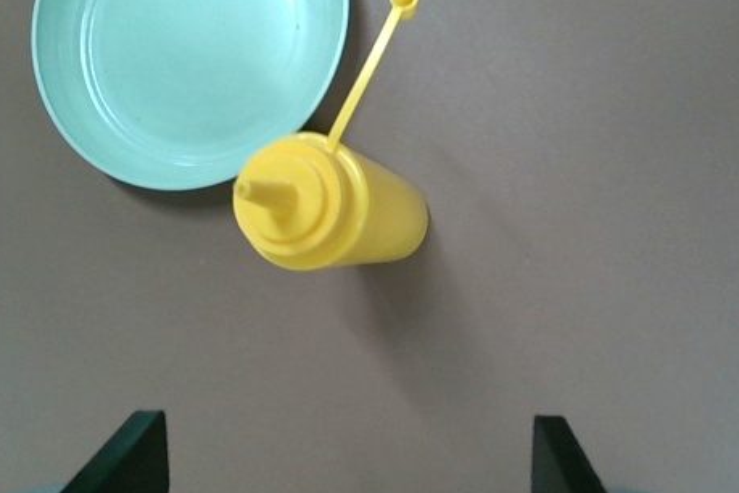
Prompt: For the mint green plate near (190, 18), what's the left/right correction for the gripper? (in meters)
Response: Left by 0.112 metres.

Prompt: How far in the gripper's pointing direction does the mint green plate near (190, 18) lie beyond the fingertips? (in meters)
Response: 0.233 metres.

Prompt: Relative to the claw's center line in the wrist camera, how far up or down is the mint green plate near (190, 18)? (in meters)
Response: Up by 0.146 metres.

